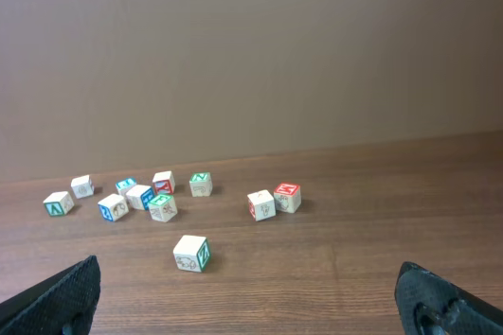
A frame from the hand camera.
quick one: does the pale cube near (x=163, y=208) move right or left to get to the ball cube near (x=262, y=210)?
right
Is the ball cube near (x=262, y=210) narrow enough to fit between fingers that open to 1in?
no
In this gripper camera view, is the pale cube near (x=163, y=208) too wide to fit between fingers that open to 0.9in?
yes
